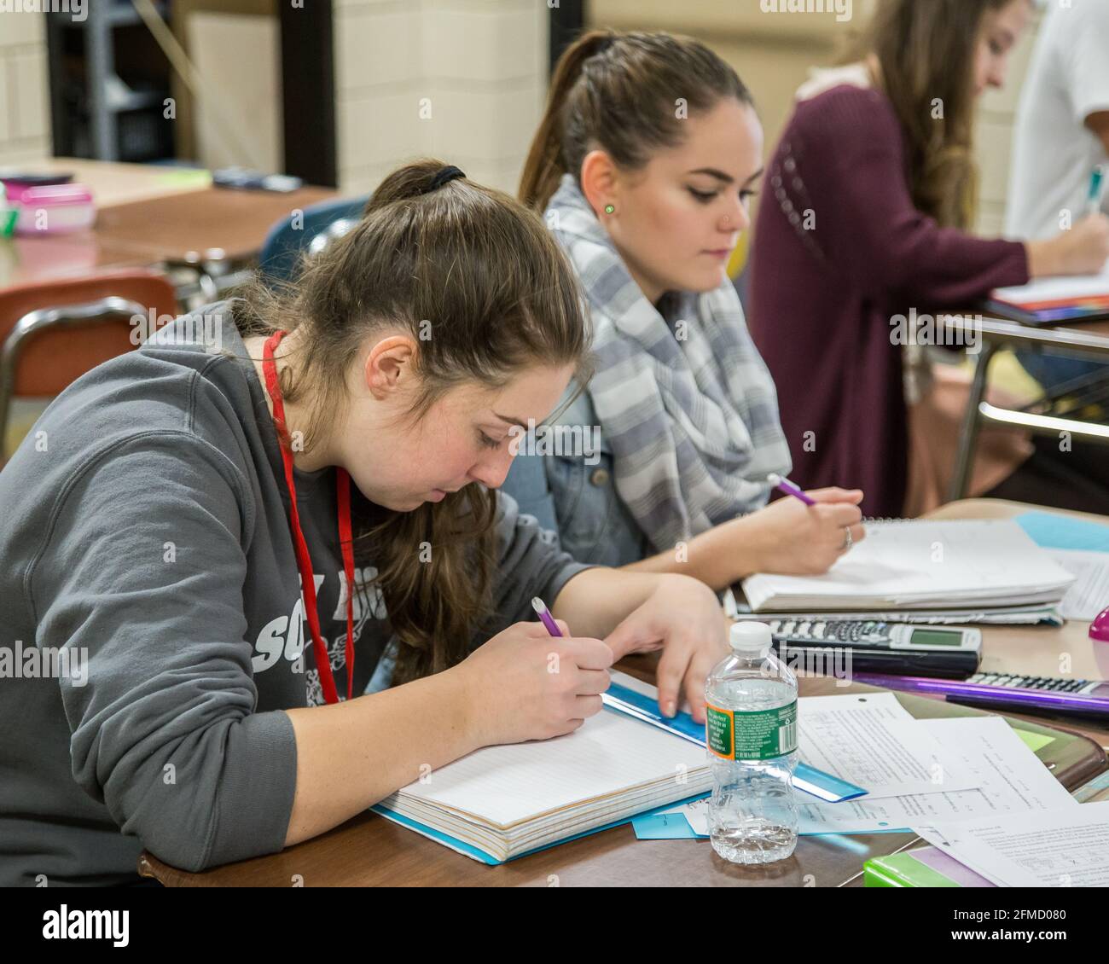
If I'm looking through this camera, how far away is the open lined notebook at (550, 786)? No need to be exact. The distance from the camera to the open lined notebook at (550, 786) is 135 centimeters.
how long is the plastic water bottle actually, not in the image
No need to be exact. The longest visible dimension of the plastic water bottle is 15 centimeters.
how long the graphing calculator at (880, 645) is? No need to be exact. From one end to the other, the graphing calculator at (880, 645) is roughly 18 centimeters.
